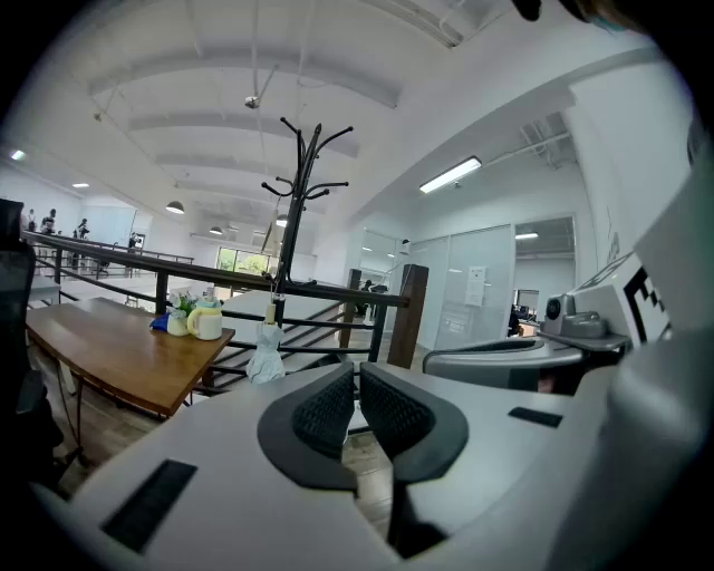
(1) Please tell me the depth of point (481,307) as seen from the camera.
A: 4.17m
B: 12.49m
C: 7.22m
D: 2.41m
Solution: D
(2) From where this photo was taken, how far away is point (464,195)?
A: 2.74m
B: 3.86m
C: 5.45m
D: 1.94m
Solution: A
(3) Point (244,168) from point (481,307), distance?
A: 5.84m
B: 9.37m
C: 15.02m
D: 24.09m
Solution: A
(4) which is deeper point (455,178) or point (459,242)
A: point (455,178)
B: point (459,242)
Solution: B
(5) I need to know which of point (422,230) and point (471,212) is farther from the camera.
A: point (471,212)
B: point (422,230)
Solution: B
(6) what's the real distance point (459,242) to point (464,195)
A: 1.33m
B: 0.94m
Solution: B
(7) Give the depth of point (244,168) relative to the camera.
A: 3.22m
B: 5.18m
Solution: A
